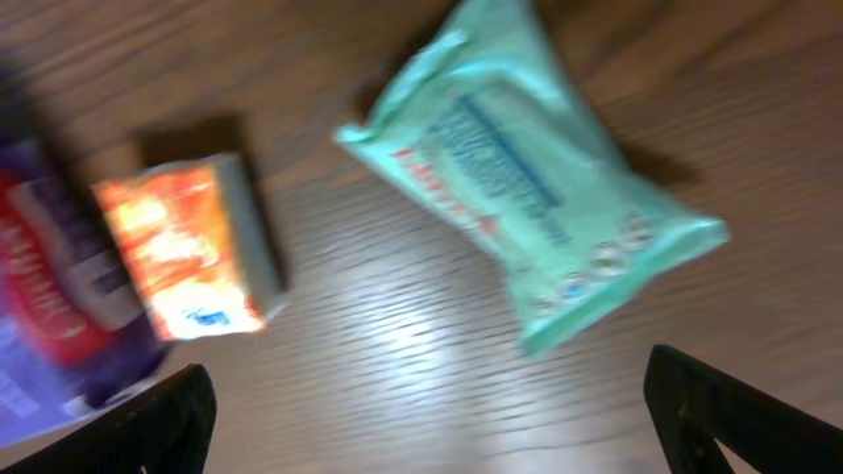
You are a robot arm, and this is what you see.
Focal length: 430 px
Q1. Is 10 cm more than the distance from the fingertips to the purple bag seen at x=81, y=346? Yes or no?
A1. no

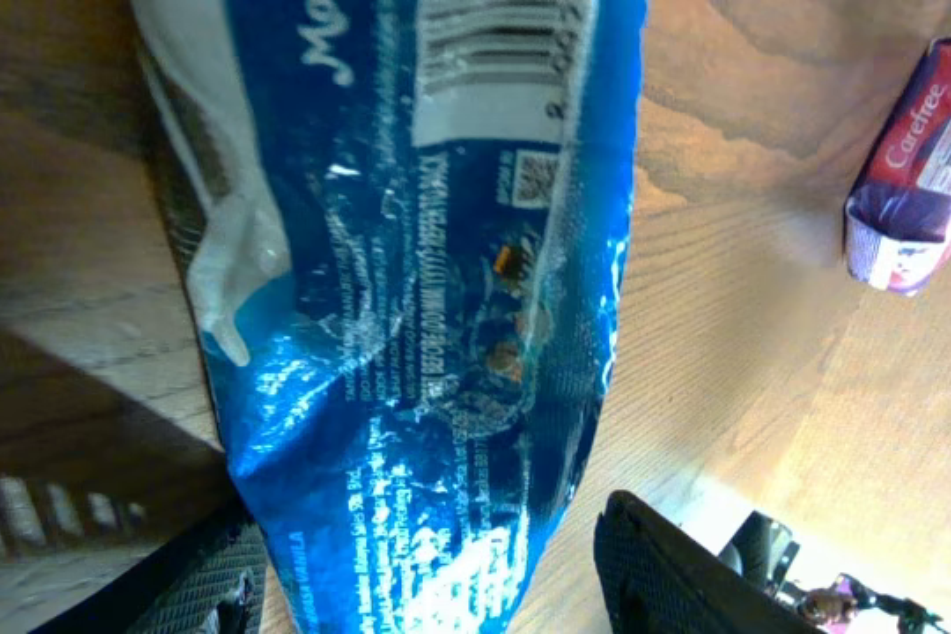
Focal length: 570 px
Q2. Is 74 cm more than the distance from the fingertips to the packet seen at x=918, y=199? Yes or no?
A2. yes

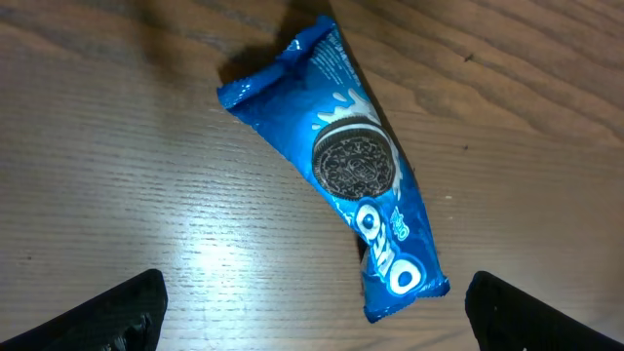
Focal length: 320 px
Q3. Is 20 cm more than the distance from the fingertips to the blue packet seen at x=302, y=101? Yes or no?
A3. yes

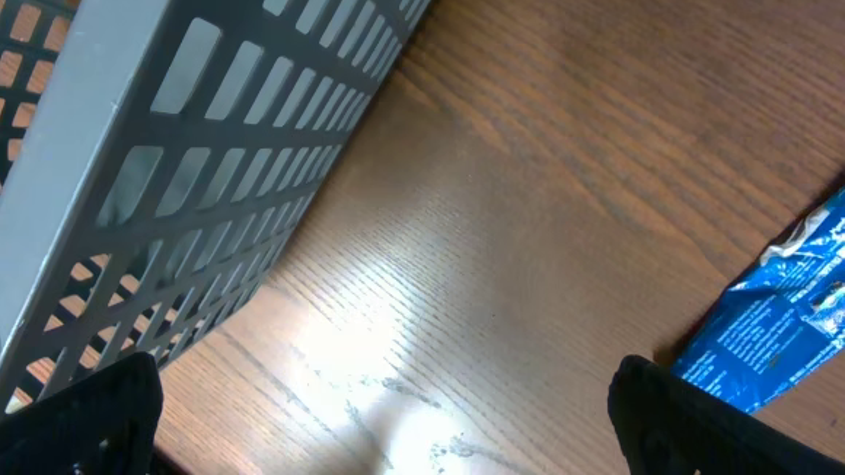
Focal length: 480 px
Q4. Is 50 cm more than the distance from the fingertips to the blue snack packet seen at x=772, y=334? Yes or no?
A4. yes

